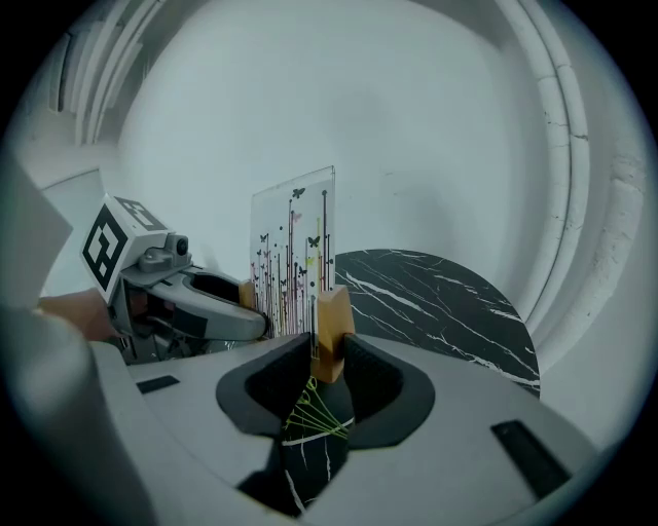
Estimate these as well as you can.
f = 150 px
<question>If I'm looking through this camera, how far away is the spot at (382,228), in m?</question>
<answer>0.589 metres</answer>
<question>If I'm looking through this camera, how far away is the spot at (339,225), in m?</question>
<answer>0.639 metres</answer>
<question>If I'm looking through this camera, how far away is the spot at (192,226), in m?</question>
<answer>0.941 metres</answer>
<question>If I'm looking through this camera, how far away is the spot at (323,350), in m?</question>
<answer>0.103 metres</answer>
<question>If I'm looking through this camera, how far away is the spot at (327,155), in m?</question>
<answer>0.519 metres</answer>
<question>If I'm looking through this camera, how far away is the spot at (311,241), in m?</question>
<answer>0.115 metres</answer>
